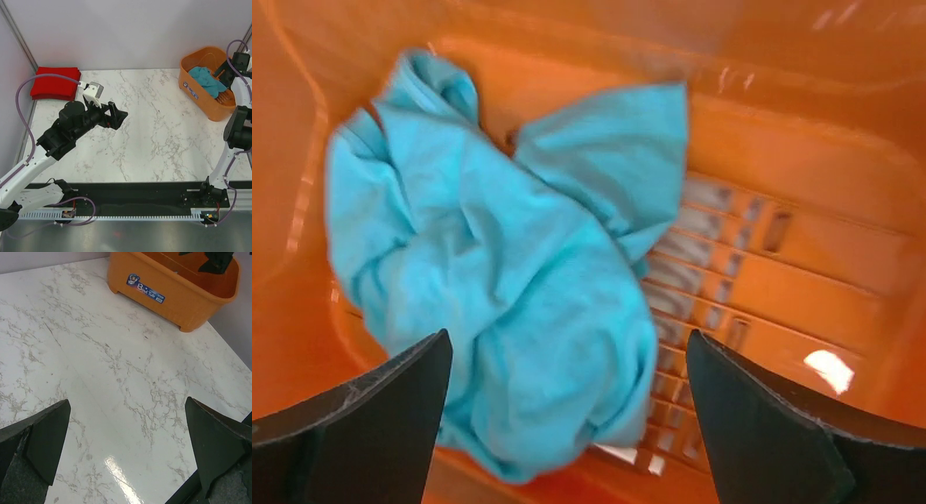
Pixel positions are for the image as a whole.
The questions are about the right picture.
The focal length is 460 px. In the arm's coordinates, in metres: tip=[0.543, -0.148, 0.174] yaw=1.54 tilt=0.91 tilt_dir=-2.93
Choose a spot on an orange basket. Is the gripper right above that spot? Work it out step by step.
Orange basket: at (855, 70)
Where the gripper would land: (619, 323)
Gap right in the picture ≈ 0.103 m
Gap up in the picture ≈ 0.105 m
Picture right, in the arm's axes = (cos(yaw), sin(yaw)) = (cos(1.54), sin(1.54)) = (0.031, 1.000)
Picture up, in the arm's axes = (-sin(yaw), cos(yaw)) = (-1.000, 0.031)
Move = gap right × picture right + gap up × picture up = 0.103 × (0.031, 1.000) + 0.105 × (-1.000, 0.031) = (-0.102, 0.106) m
New position = tip + move = (0.543, -0.148) + (-0.102, 0.106) = (0.441, -0.042) m
Distance to move = √((-0.102)² + 0.106²) = 0.147 m
Lined up (within 0.02 m)? 0.147 ≥ 0.02, so no
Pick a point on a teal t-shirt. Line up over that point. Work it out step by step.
Teal t-shirt: at (517, 291)
Where the gripper would land: (619, 323)
Gap right in the picture ≈ -0.052 m
Gap up in the picture ≈ 0.016 m
Picture right, in the arm's axes = (cos(yaw), sin(yaw)) = (cos(1.54), sin(1.54)) = (0.031, 1.000)
Picture up, in the arm's axes = (-sin(yaw), cos(yaw)) = (-1.000, 0.031)
Move = gap right × picture right + gap up × picture up = -0.052 × (0.031, 1.000) + 0.016 × (-1.000, 0.031) = (-0.018, -0.052) m
New position = tip + move = (0.543, -0.148) + (-0.018, -0.052) = (0.525, -0.200) m
Distance to move = √((-0.018)² + (-0.052)²) = 0.055 m
Lined up before the move (within 0.02 m)? 0.055 ≥ 0.02, so no
